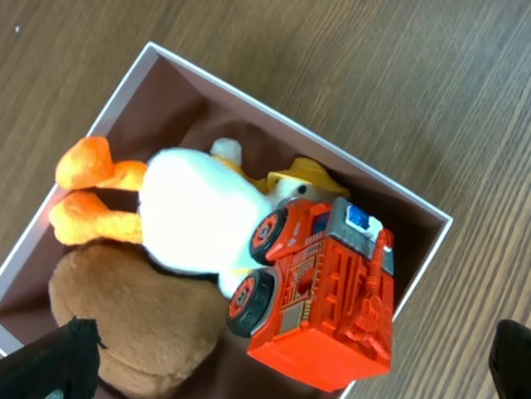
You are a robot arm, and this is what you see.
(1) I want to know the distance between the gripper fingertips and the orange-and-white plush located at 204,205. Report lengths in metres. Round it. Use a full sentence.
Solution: The distance separating the orange-and-white plush located at 204,205 from the fingertips is 0.15 metres.
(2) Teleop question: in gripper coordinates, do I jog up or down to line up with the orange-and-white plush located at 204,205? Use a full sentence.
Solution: For pointing at the orange-and-white plush located at 204,205, the required vertical shift in the gripper's frame is down.
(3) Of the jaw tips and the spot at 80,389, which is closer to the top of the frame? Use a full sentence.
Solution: The jaw tips are nearer the top of the frame than the spot at 80,389.
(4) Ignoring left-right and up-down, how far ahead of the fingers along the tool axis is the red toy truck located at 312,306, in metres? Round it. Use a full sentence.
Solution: The gripper's remaining advance to be level with the red toy truck located at 312,306 is 0.05 metres.
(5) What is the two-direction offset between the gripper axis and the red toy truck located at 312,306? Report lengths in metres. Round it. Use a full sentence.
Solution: To center the red toy truck located at 312,306 on the tool axis, the gripper moves 0.01 metres right and 0.03 metres down.
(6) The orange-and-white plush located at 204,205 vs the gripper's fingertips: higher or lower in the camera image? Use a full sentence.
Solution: The orange-and-white plush located at 204,205 is higher in the camera image.
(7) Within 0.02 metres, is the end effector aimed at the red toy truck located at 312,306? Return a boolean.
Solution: false
